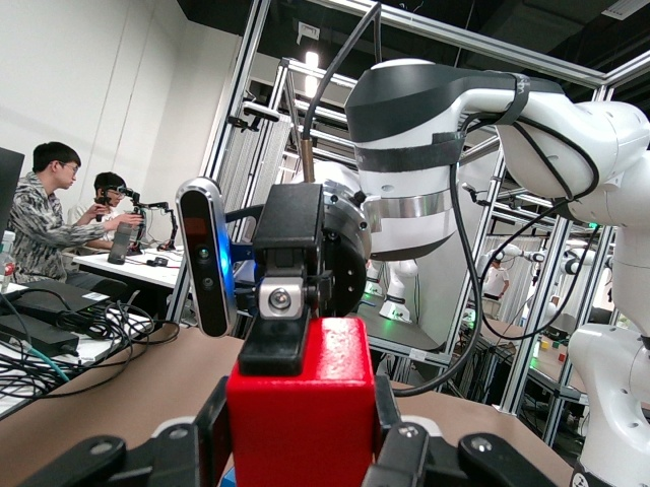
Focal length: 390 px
| the block at x=300, y=406 z-depth | 12.9 centimetres |
